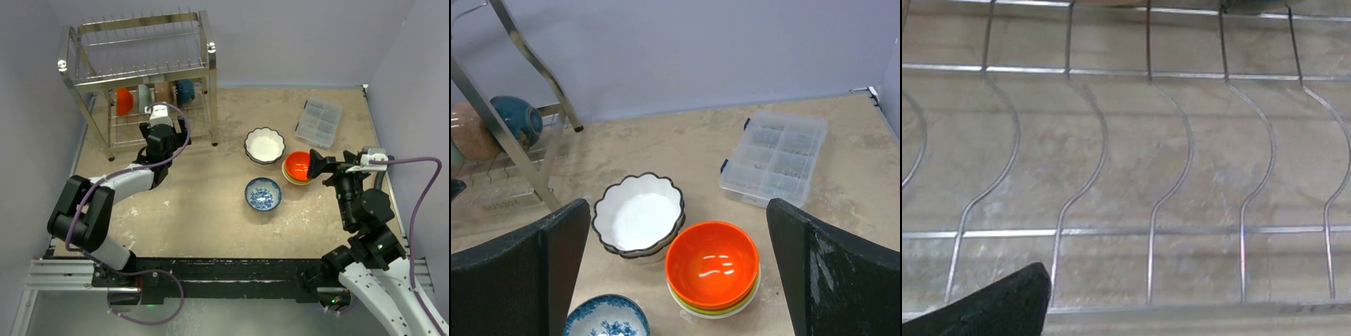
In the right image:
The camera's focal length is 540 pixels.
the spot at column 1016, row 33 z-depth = 333 mm.
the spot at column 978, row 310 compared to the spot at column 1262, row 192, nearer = The spot at column 978, row 310.
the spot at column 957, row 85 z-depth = 319 mm.
